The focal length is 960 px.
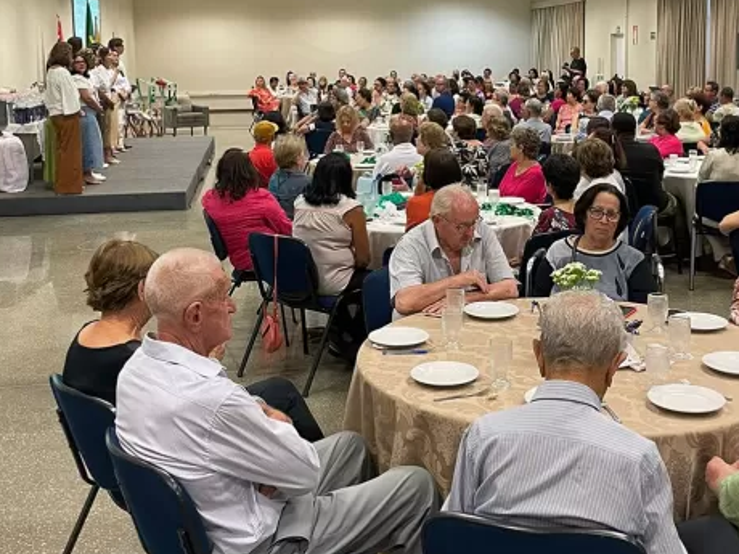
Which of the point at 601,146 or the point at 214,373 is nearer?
the point at 214,373

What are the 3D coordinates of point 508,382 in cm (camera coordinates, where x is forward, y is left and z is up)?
(286, -42, -32)

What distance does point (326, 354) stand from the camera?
5742 millimetres

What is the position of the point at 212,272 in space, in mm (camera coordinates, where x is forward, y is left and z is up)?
(2412, 389, 12)

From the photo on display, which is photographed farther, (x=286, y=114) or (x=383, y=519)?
(x=286, y=114)

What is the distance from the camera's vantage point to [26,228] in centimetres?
1011

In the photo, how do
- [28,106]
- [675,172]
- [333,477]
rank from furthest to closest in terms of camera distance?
[28,106] > [675,172] > [333,477]

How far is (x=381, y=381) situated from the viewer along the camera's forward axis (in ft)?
9.62

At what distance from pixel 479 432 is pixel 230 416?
59 centimetres

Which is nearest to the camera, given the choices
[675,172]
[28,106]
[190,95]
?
[675,172]

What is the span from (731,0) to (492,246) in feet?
44.7

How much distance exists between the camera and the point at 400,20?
27.3 metres

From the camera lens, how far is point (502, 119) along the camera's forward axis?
8425mm

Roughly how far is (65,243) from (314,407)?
17.1 ft

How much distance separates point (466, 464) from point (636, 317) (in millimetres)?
1647

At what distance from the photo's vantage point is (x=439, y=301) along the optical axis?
3.86 meters

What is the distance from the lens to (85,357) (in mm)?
2984

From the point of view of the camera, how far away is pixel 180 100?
2276cm

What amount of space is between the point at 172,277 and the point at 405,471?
33.8 inches

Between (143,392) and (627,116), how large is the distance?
20.6 ft

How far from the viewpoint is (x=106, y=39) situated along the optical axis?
71.3 ft

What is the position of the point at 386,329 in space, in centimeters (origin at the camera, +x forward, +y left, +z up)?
(340, -6, -19)

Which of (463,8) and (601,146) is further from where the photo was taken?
(463,8)
